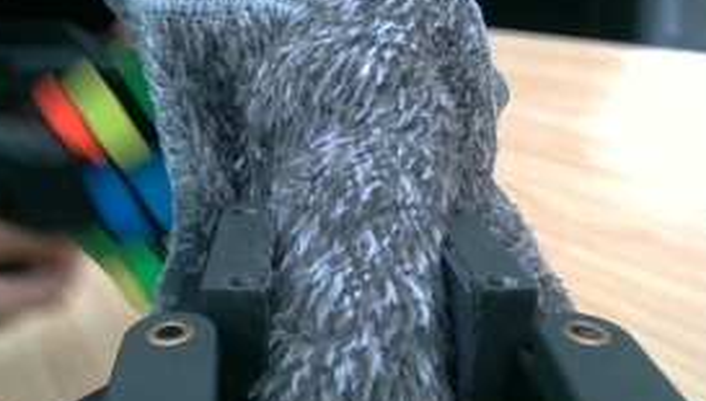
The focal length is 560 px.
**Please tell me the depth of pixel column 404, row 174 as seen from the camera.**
3 in

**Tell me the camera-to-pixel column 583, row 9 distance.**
50 in

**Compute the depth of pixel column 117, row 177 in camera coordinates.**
5 in

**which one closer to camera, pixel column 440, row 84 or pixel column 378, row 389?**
pixel column 378, row 389

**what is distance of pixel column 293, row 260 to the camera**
3 in

